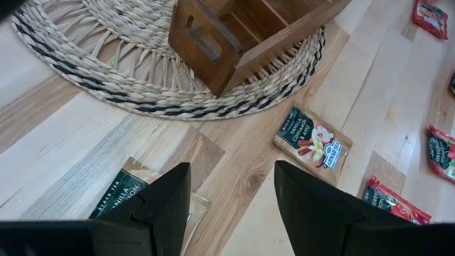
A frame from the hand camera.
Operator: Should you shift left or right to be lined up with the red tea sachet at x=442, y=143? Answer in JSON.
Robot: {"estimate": "right"}
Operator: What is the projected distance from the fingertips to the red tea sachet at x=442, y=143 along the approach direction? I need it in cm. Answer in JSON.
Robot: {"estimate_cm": 18.6}
